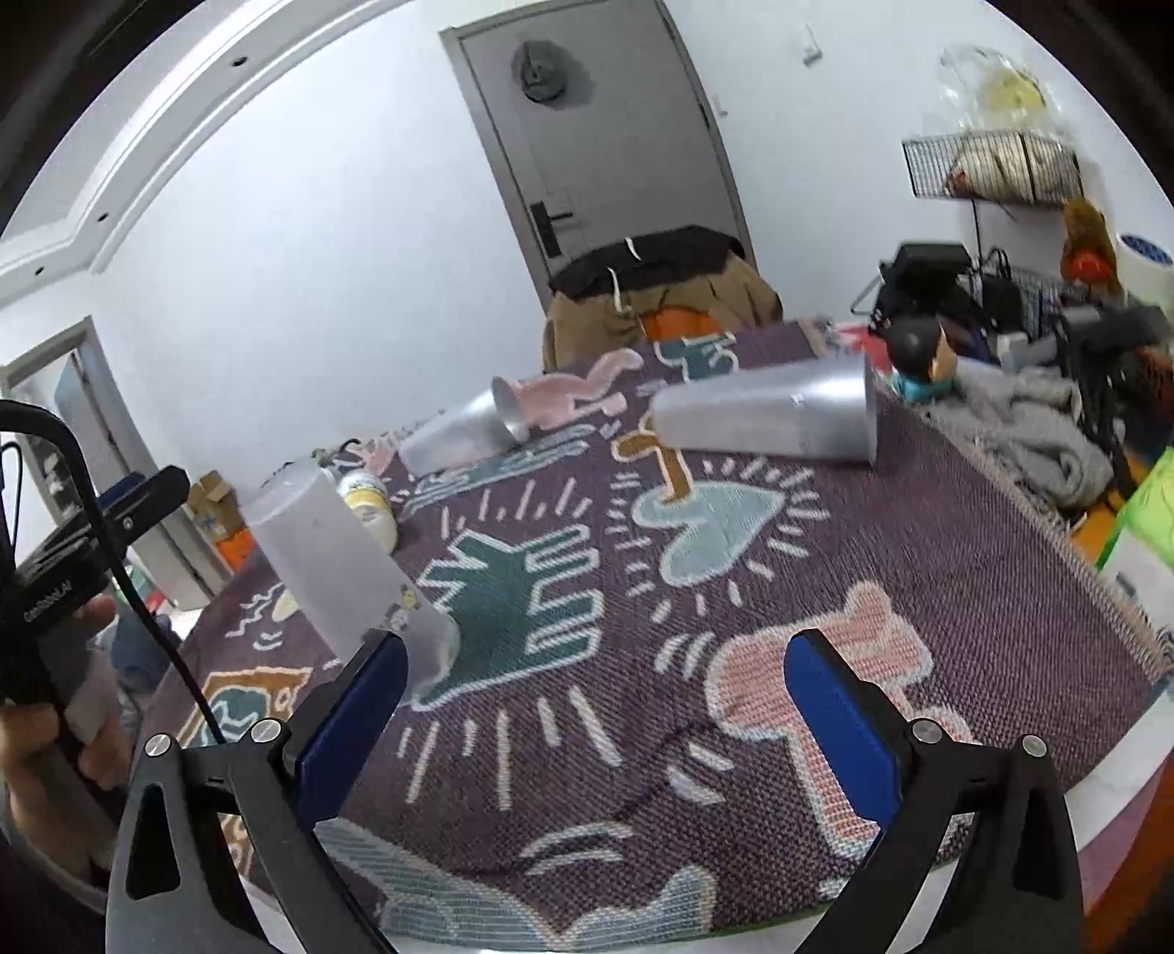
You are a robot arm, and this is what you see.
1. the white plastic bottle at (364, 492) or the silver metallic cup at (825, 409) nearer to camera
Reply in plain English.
Going with the silver metallic cup.
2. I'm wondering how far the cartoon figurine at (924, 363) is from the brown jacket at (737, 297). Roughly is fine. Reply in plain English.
Roughly 74 centimeters.
